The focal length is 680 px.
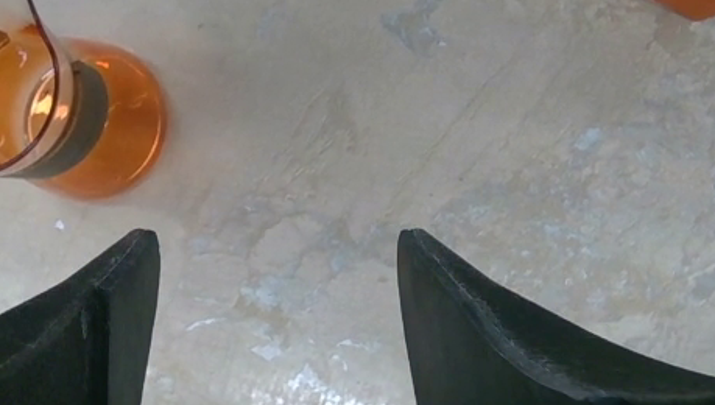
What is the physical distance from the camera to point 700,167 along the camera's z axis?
0.38m

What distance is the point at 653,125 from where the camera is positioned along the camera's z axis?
0.38 metres

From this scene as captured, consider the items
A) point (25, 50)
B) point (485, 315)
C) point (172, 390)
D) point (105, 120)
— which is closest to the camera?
point (485, 315)

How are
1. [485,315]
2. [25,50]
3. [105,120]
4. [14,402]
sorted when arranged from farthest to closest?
[105,120]
[25,50]
[485,315]
[14,402]

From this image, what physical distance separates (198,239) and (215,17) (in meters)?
0.13

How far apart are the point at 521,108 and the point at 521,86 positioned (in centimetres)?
1.2

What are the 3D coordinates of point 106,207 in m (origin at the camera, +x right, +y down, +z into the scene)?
(-0.144, 0.003, 0.374)

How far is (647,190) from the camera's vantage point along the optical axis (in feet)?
1.24

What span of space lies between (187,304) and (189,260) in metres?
0.02

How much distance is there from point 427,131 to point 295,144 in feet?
0.24

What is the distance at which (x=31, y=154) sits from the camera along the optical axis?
253mm

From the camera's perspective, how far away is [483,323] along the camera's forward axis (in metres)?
0.10

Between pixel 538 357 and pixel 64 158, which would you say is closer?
pixel 538 357

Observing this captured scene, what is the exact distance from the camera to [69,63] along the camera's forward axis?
10.39 inches

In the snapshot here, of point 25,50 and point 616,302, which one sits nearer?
point 25,50

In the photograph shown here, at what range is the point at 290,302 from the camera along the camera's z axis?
37.6 cm

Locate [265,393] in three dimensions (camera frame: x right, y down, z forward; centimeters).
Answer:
(-5.2, 10.5, 37.5)

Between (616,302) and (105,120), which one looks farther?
(616,302)

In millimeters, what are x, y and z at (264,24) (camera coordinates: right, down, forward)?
(-53, -101, 376)

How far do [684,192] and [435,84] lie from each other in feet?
0.47

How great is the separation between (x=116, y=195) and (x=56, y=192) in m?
0.03

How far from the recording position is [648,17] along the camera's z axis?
379 millimetres

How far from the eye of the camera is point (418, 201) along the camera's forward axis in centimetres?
37.7
